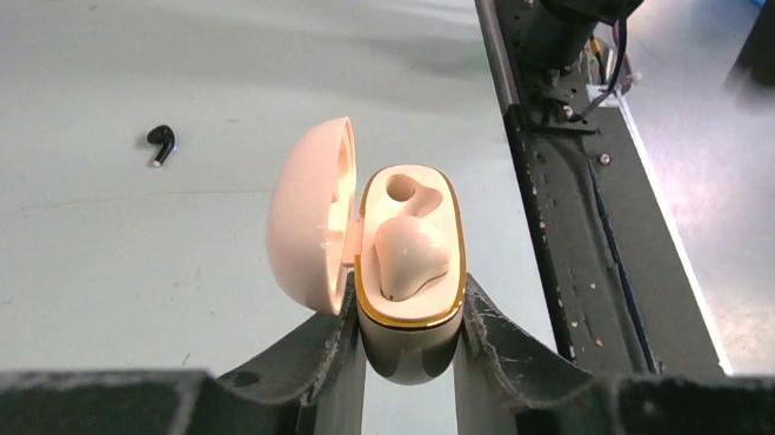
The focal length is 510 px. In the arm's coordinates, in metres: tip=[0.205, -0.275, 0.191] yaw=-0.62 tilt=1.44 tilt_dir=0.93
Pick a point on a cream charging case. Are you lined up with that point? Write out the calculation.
Cream charging case: at (396, 242)
Where the gripper would land if lowered vertically: (414, 285)
Error right in the image ≈ -0.013 m
Error up in the image ≈ -0.015 m (as if seen from straight overhead; perspective puts the point's pixel above the landing spot)
Image right, in the arm's axes = (cos(yaw), sin(yaw)) = (cos(-0.62), sin(-0.62)) = (0.814, -0.581)
Image up, in the arm's axes = (-sin(yaw), cos(yaw)) = (0.581, 0.814)
Move = error right · image right + error up · image up = -0.013 · (0.814, -0.581) + (-0.015) · (0.581, 0.814) = (-0.019, -0.005) m
Target = tip + move = (0.205, -0.275) + (-0.019, -0.005) = (0.186, -0.280) m
Distance to move = √((-0.019)² + (-0.005)²) = 0.01965 m
Lined up (within 0.02 m)? 0.01965 < 0.02, so yes
